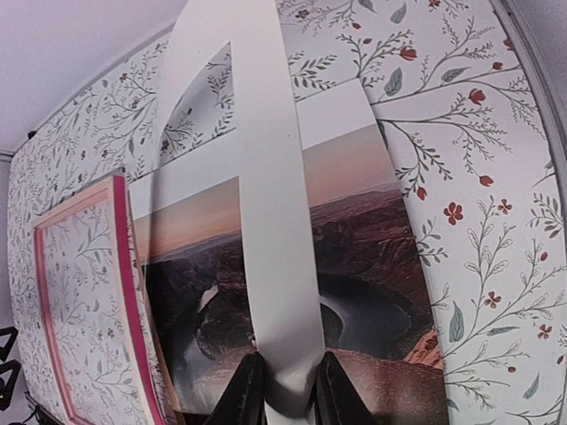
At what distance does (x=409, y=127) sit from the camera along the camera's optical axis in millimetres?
234

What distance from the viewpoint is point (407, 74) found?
23.7 centimetres

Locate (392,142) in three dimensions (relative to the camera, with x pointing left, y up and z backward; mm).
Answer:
(-91, 58, -239)

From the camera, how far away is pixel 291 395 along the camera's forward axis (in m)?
0.081

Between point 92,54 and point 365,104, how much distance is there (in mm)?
453

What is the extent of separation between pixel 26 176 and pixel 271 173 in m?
0.786

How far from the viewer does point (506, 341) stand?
0.186 m

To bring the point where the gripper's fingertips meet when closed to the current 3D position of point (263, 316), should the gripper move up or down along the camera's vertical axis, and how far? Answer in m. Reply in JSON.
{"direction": "up", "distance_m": 0.020}

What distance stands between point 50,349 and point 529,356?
73.5cm

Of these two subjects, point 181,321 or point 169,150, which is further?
point 169,150

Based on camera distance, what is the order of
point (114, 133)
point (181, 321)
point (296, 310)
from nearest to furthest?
point (296, 310) → point (181, 321) → point (114, 133)

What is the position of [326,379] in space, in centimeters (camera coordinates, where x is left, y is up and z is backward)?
(-1.1, -4.6, -7.3)

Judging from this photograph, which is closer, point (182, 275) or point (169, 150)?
point (182, 275)

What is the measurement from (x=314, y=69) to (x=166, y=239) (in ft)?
0.785

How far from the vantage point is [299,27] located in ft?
0.931

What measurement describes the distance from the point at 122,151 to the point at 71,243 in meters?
0.197

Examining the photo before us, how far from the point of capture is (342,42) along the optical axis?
264 millimetres

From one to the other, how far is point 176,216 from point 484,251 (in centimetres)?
30.1

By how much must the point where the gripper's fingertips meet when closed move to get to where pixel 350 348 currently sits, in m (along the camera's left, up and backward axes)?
(-0.054, -0.064, -0.141)

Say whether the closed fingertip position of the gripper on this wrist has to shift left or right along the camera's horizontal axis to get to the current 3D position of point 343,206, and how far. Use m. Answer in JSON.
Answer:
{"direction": "right", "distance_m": 0.047}

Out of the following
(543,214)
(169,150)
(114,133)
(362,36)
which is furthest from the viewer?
(114,133)

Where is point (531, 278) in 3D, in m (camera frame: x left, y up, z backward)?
(-0.199, -0.055, -0.184)

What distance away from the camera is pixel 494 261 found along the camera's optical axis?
19.9 cm

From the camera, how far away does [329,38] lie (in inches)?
10.61

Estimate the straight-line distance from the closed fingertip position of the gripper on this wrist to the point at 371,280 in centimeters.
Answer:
15.7

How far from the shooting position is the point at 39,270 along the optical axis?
458 mm
